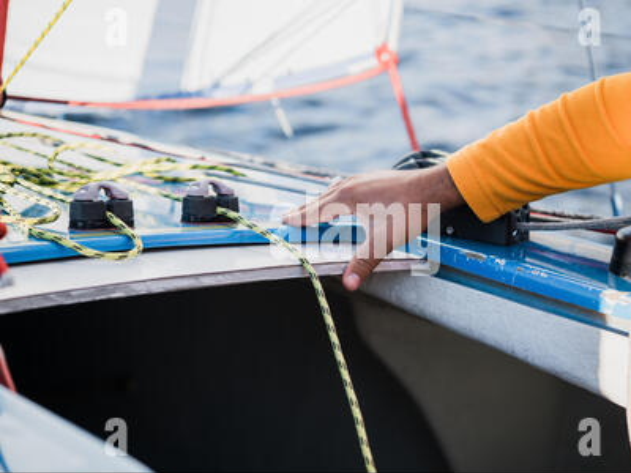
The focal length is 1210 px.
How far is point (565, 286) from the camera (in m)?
1.342
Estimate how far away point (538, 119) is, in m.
1.372
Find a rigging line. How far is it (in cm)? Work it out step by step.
Location: (328, 328)
Edges: (234, 212), (376, 470)
Apparent size = √((376 − 234)² + (470 − 212)²) = 294 px
Physical size ≈ 30.0 cm
Distance from the camera = focal length × physical size / apparent size = 1210 × 30.0 / 294 = 123.5 cm
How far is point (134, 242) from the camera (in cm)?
132.8
